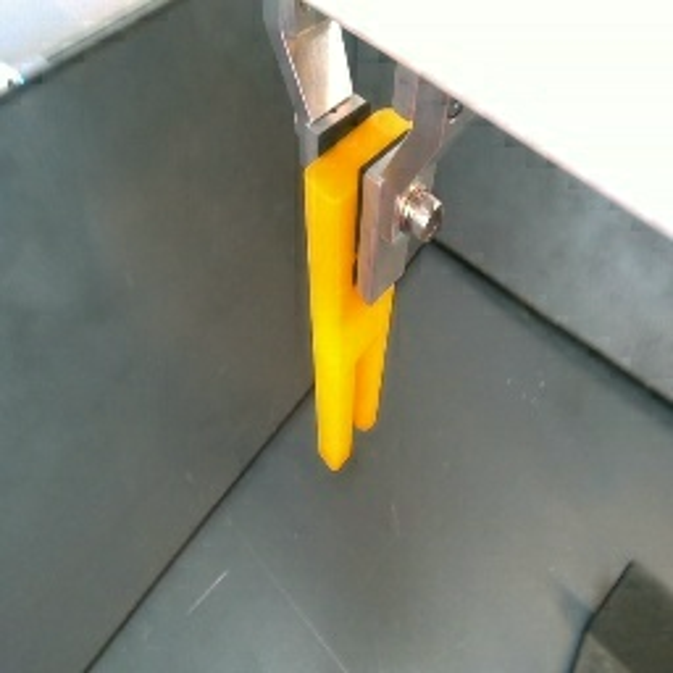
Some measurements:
Not the pixel distance, the real one: how far is pixel column 429, row 230 from pixel column 619, row 458 (inches)? Return JSON.
Answer: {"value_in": 10.3}
Not the pixel distance, the real one: how far is pixel column 645, row 529 from pixel column 445, row 592 (inches)? Return JSON.
Answer: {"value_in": 5.4}
Not the pixel distance, the real one: how far is pixel column 429, row 35 from pixel column 508, row 442 (inches)? Return JSON.
Answer: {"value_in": 10.4}
